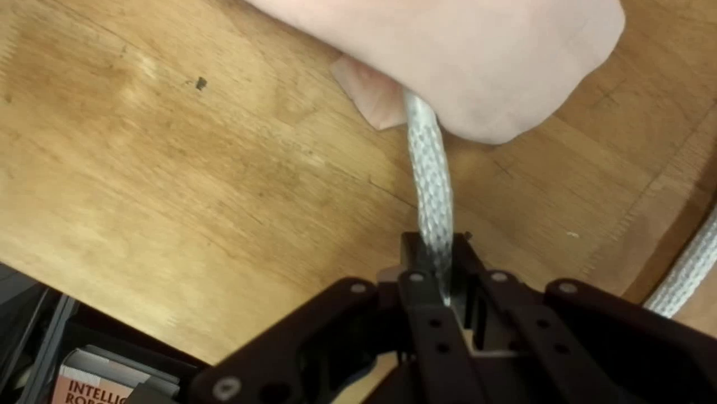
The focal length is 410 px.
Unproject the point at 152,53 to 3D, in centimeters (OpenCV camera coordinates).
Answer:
(-10.3, -7.5, 20.4)

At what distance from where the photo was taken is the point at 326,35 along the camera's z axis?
0.593 feet

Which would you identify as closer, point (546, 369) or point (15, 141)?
point (546, 369)

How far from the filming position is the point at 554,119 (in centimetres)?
20.5

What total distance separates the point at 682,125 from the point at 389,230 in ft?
0.506

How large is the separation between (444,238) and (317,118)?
0.305ft

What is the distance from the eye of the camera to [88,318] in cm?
71.0

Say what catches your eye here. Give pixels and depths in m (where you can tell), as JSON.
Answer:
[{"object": "white braided cord", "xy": [430, 169]}, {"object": "light-brown wooden worktop", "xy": [196, 212], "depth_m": 0.226}, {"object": "crumpled cream-beige cloth", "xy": [493, 67], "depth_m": 0.173}]

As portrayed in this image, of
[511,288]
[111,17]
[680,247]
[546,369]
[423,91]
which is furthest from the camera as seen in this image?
[680,247]

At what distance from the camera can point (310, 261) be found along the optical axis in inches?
9.08

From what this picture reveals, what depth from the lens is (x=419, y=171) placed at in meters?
0.168

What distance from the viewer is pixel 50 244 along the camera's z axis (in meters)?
0.234

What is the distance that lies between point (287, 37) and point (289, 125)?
0.137 feet

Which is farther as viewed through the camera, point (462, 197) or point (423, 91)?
point (462, 197)

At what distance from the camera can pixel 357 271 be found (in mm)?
231

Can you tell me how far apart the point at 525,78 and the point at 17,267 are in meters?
0.292

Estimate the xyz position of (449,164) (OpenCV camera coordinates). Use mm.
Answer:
(46, -21, 213)

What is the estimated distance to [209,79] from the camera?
0.675ft
